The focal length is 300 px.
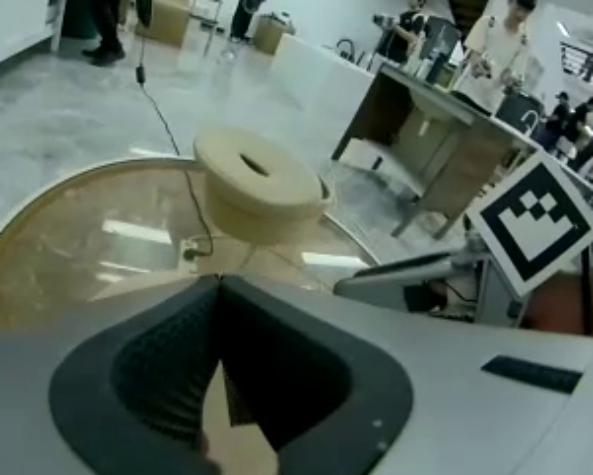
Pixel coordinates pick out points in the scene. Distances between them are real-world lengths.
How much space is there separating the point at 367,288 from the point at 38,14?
2.076 meters

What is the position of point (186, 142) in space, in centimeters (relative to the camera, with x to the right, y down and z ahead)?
(-57.6, -48.4, 144.7)

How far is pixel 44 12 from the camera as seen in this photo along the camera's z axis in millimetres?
1006

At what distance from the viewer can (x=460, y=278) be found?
0.215 m

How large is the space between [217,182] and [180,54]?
3.093 meters

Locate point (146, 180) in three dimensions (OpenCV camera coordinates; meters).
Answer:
(-0.261, -0.091, 0.477)

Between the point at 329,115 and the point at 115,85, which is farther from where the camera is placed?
the point at 329,115

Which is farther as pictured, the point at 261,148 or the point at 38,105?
the point at 38,105

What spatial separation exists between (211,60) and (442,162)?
8.969 ft

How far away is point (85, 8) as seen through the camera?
1.518 m

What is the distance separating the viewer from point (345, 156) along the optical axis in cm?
231.6

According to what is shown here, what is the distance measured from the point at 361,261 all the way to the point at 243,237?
0.863 feet

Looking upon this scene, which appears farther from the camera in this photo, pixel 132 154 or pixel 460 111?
pixel 460 111

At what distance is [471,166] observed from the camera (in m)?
1.553

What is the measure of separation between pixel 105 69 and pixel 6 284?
6.818 feet

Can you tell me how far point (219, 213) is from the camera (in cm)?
42.8

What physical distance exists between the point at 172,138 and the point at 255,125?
795mm

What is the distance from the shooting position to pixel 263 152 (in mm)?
485

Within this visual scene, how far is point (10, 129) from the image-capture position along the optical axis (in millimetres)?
827

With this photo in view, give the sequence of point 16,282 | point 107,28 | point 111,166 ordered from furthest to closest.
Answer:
point 107,28
point 111,166
point 16,282

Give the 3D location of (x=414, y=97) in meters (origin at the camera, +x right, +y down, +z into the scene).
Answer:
(0.756, -0.792, 1.692)

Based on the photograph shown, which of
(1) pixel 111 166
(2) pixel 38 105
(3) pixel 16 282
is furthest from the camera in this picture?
(2) pixel 38 105

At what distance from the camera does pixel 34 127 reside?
915 mm
